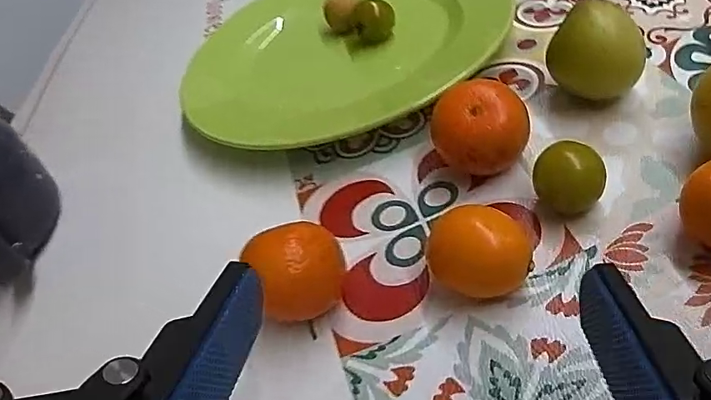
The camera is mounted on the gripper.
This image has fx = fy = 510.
- Sweeping your eyes across from the left edge, would the green pear be seen after or before the midpoint?
= after
- To fix the centring error on the green pear, should the camera be rotated left or right?
= right
- If the photo were mistakenly rotated 180 degrees and then flipped left-to-right, which side of centre would the small green fruit @ (568, 178) be on, left or right?
= right
